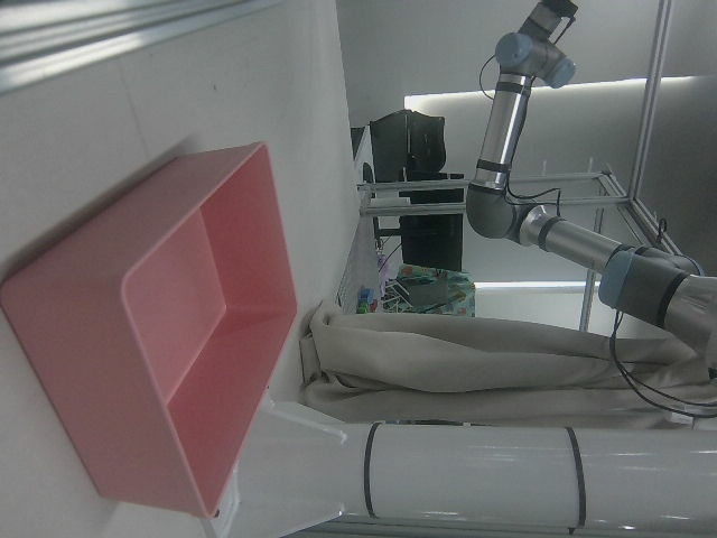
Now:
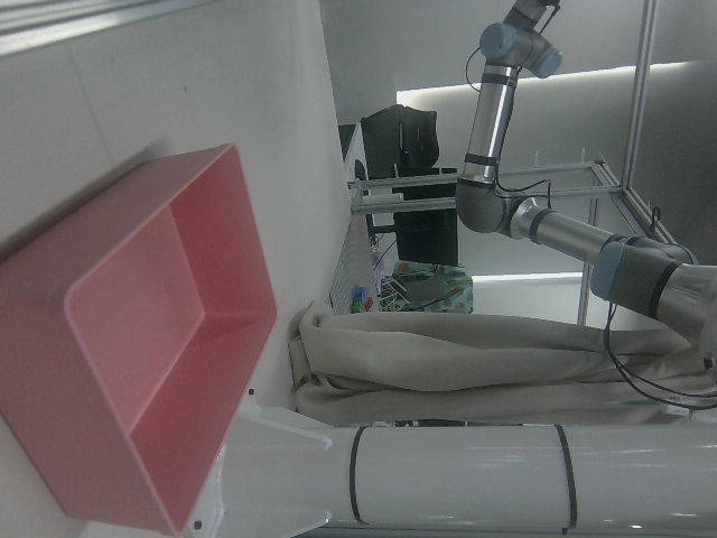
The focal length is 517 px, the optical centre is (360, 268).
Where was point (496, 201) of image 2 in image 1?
[507, 207]
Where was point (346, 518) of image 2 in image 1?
[359, 512]
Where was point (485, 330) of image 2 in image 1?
[493, 334]
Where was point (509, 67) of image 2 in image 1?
[523, 76]
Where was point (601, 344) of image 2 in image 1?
[606, 351]
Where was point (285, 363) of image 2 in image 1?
[295, 360]
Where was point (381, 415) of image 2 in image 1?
[389, 414]
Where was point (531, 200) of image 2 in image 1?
[540, 207]
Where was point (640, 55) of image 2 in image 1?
[651, 67]
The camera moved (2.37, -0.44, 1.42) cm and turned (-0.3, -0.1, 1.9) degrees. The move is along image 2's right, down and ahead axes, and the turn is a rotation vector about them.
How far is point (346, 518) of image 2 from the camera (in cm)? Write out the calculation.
Same point in image 1: (359, 512)
Lens distortion: small
With the camera's turn undone = (359, 512) rotated by (0.3, 0.1, -1.9) degrees = (368, 509)
Disparity in x = 368 − 346 = 22 px
Pixels from centre = 368 − 360 = 8 px
Depth = (focal length × move right − pixels from centre × move ahead) / disparity = (517 × 2.37 − 8 × 1.42) / 22 = (1225.29 − 11.36) / 22 = 1213.93 / 22 = 55.2 cm
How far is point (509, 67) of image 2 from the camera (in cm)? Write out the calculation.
Same point in image 1: (523, 76)
Lens distortion: small
With the camera's turn undone = (523, 76) rotated by (0.3, 0.1, -1.9) degrees = (518, 67)
Disparity in x = 518 − 509 = 9 px, too small to triangulate
Estimated depth ≈ 105.8 cm
